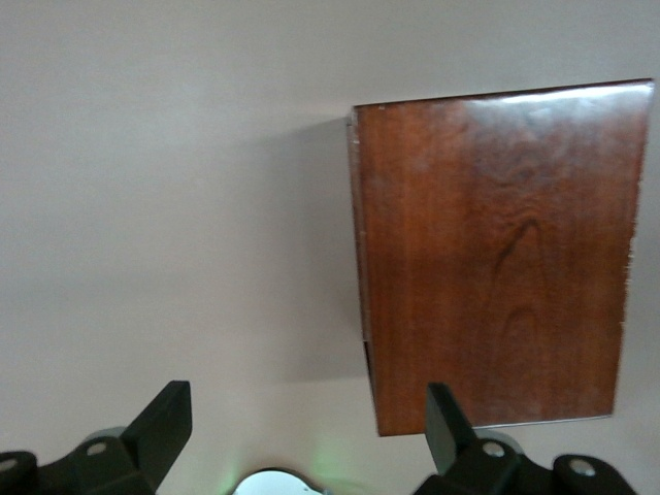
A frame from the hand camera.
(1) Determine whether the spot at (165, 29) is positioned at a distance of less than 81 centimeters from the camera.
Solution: Yes
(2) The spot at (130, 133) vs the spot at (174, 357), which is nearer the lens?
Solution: spot at (130, 133)
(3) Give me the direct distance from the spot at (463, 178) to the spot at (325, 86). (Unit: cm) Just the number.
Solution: 26.9
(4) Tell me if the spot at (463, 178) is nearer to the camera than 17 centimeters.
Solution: No
